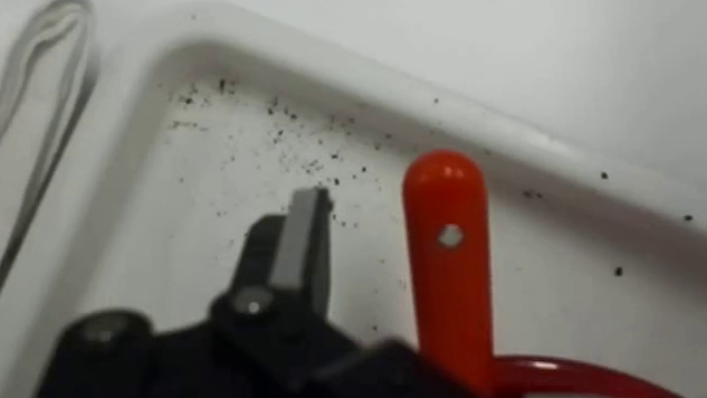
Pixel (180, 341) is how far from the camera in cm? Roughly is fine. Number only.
12

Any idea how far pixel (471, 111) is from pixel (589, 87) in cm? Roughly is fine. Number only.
5

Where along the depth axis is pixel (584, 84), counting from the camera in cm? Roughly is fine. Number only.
26

